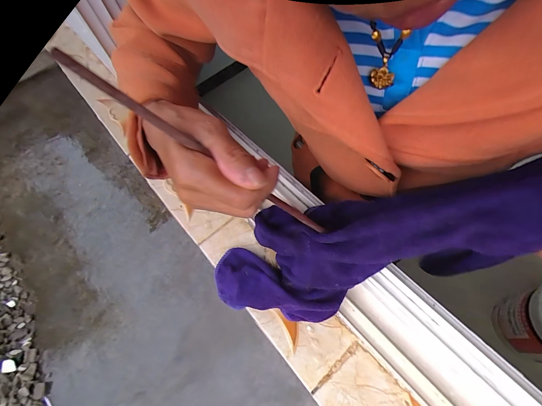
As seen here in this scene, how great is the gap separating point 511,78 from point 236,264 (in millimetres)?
280

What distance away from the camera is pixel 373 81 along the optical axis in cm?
21.9

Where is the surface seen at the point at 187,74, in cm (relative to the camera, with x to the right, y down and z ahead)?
(-9.7, -15.0, 32.1)

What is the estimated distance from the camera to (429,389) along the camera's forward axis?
244 millimetres

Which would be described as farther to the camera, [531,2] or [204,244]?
[204,244]

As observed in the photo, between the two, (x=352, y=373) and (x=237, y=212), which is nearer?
(x=237, y=212)

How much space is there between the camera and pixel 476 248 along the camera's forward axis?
155 mm

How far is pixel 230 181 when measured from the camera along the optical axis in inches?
7.71

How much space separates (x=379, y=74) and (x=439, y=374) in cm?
26.6

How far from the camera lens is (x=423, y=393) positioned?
0.804ft

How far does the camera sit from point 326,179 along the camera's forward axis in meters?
0.46

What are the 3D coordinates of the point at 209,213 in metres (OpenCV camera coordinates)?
(-0.083, 0.014, 0.367)

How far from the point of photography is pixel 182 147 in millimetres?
197

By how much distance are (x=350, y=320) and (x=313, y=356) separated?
51mm

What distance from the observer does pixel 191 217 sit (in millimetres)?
366

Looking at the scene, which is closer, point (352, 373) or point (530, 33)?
point (530, 33)

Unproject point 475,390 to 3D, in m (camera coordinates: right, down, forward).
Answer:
(0.176, 0.161, 0.235)

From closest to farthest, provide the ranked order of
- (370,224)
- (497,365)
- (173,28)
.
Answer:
(370,224) → (497,365) → (173,28)

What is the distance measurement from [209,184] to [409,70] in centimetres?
17.4

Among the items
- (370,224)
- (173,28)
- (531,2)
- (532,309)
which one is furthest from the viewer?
(532,309)

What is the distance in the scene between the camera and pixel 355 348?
27.1 centimetres

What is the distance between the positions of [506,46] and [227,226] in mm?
300

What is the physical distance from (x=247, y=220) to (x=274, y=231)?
87 mm
